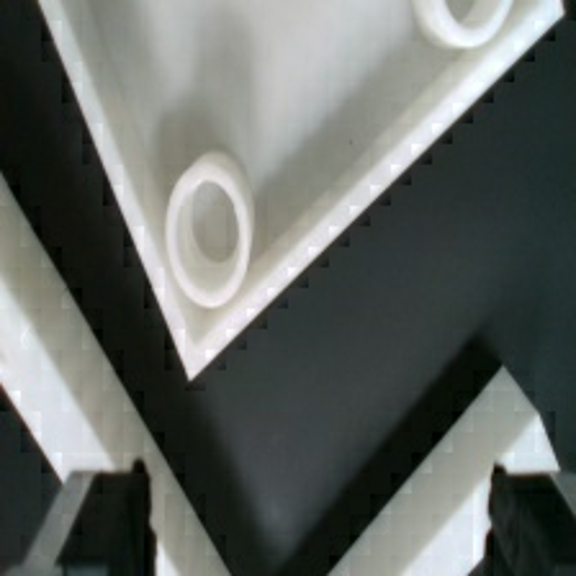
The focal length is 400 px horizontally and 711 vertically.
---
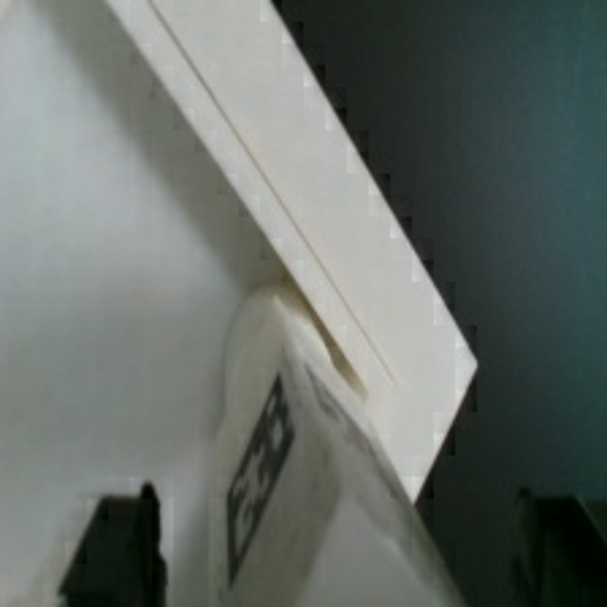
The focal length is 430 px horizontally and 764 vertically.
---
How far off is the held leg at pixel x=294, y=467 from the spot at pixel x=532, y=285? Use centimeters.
13.6 cm
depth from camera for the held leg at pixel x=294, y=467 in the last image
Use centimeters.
7.2 cm
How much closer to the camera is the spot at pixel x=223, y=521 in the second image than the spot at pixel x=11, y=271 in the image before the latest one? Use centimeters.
7.9 cm
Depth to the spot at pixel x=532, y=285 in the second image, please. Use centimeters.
17.1 cm
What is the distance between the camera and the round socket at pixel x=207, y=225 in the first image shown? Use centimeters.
18.2 cm
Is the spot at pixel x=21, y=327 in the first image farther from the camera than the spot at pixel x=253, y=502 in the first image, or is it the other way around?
the spot at pixel x=253, y=502 in the first image
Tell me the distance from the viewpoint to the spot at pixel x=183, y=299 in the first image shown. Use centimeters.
16.4 cm
